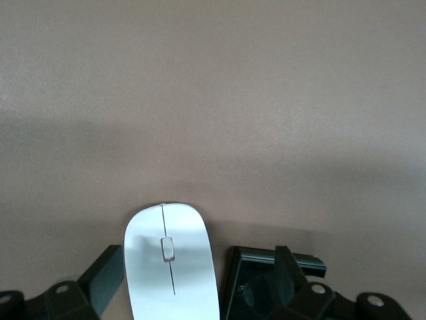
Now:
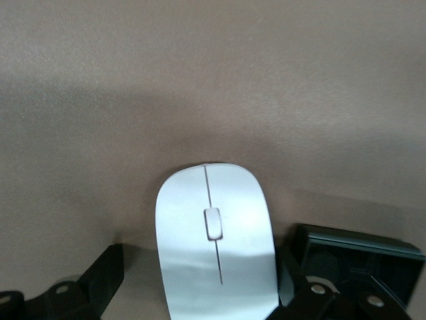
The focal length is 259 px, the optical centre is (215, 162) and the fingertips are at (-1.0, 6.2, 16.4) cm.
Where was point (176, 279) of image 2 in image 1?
[139, 290]
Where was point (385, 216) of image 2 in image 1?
[299, 238]
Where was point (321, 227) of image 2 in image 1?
[251, 248]
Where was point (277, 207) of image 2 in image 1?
[218, 234]
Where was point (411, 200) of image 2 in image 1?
[317, 225]
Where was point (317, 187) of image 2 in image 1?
[247, 218]
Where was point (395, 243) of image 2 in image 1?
[306, 258]
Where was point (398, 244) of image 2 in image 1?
[308, 259]
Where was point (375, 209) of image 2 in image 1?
[291, 233]
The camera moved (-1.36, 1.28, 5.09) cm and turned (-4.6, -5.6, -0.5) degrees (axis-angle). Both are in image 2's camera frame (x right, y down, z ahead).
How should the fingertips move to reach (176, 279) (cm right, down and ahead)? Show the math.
In image 1: (139, 290)
Lens distortion: small, but the point shifts too little to triangulate reliably
Depth by eye ≈ 12.4 cm
Right of the camera = (x − centre x) × depth ÷ focal length = (176 − 215) × 12.4 ÷ 259 = -1.9 cm
Down from the camera = (y − centre y) × depth ÷ focal length = (279 − 162) × 12.4 ÷ 259 = 5.6 cm
From the fingertips = (right, down, depth) − fingertips = (-1.9, 5.6, 12.4) − (-1.0, 6.2, 16.4) = (-0.9, -0.6, -4.0) cm
Between the fingers? maybe
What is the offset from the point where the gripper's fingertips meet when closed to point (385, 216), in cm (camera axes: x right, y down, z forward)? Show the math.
In image 1: (299, 238)
Lens distortion: small
Without the rotation = (299, 238) rotated by (4.6, 5.6, 0.5) degrees = (325, 219)
Disparity in x = 325 − 385 = -60 px
Pixels from centre = 325 − 215 = 110 px
Depth = (focal length × move right − pixels from centre × move ahead) ÷ disparity = (259 × (-1.36) − 110 × 5.09) ÷ (-60) = (-352.24 − 559.9) ÷ (-60) = -912.14 ÷ (-60) = 15.2 cm
Right of the camera = (x − centre x) × depth ÷ focal length = (385 − 215) × 15.2 ÷ 259 = 10.0 cm
Down from the camera = (y − centre y) × depth ÷ focal length = (216 − 162) × 15.2 ÷ 259 = 3.2 cm
From the fingertips = (right, down, depth) − fingertips = (10.0, 3.2, 15.2) − (-1.0, 6.2, 16.4) = (11.0, -3.0, -1.2) cm
Between the fingers? no
